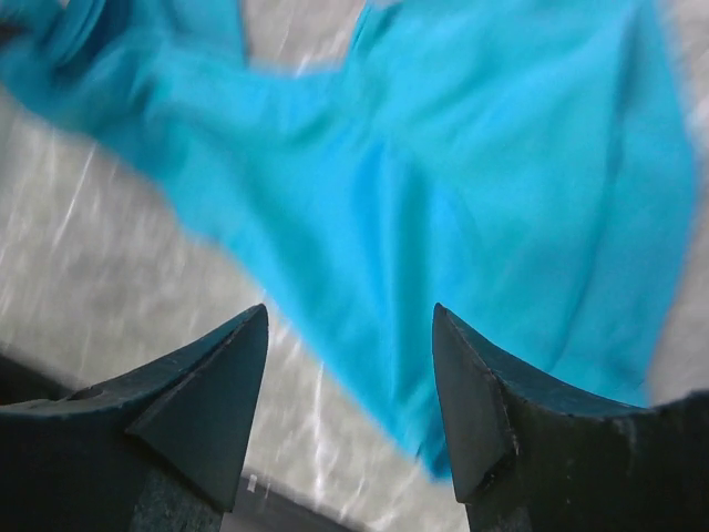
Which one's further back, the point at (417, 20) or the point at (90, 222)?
The point at (90, 222)
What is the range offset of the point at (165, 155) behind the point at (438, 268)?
59 millimeters
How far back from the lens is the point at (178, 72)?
297 millimeters
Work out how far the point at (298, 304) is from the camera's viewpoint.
282 millimeters
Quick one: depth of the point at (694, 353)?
222 millimeters
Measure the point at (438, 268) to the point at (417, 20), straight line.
147 millimeters
